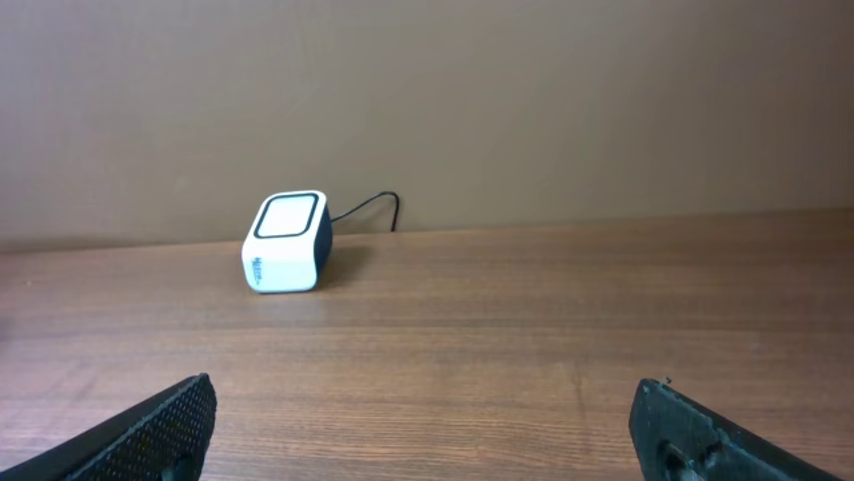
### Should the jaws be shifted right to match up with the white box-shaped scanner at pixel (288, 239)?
No

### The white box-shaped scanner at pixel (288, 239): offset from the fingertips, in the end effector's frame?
Left: 0.158 m / down: 0.138 m / forward: 0.384 m

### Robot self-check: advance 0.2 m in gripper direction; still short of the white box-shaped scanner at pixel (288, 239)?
Yes

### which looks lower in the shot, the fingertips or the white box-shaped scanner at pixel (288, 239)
The fingertips

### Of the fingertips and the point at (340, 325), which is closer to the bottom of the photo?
The fingertips

